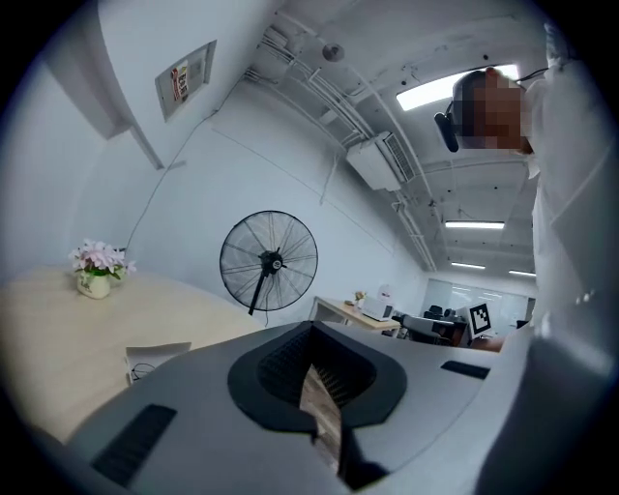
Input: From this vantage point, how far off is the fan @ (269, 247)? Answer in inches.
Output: 43.5
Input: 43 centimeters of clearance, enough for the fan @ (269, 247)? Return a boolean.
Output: False
